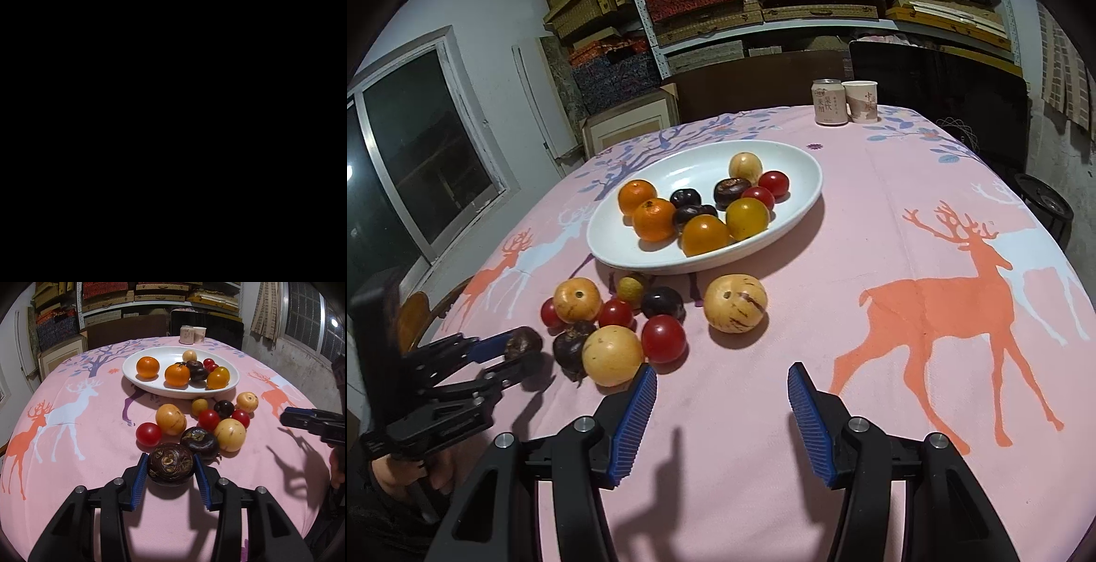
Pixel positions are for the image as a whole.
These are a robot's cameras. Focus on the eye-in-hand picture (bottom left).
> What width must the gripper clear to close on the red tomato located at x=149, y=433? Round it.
It measures about 3 centimeters.
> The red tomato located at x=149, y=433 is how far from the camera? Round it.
It's 15 centimeters away.
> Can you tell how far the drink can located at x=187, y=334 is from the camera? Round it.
49 centimeters.
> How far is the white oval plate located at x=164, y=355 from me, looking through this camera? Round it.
Looks like 34 centimeters.
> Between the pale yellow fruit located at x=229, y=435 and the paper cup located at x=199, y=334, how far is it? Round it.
Close to 58 centimeters.
